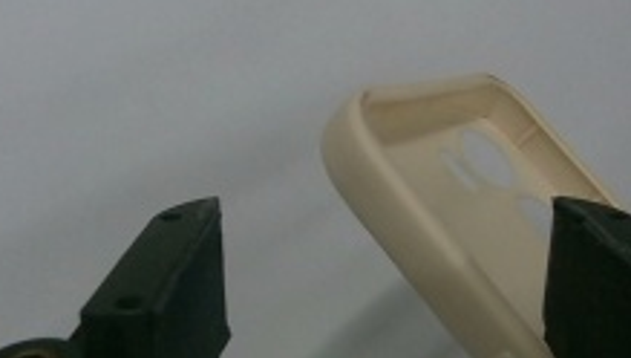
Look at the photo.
- What's the depth to pixel [327, 70], in m? Digits only.
= 0.252
- Taking depth into account, what's the distance between pixel [246, 330] and pixel [324, 226], in m? Digits only.
= 0.046
- Range to pixel [390, 319], in m? Digits only.
= 0.206
- So how far away from us is pixel [246, 330] in this picture, in m? Digits only.
= 0.196
- does pixel [214, 174] sit further than 0.1 meters away from the lens
Return a boolean.
= true
